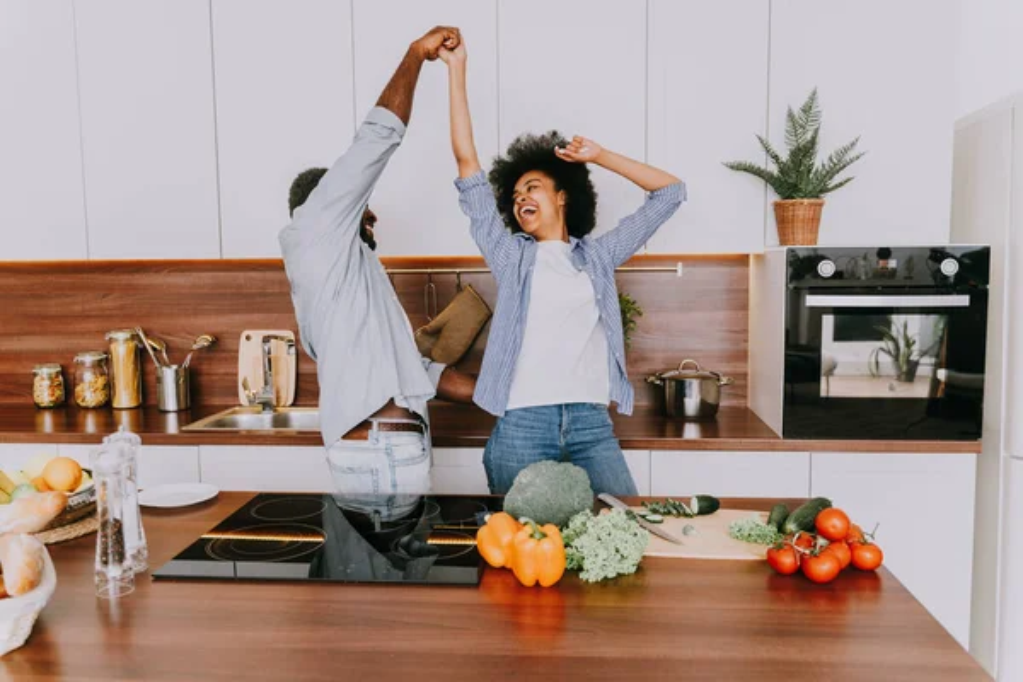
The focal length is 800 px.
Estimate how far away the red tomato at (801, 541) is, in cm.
130.0
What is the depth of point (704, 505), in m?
1.558
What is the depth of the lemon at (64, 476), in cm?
153.0
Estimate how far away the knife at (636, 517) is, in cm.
148.1
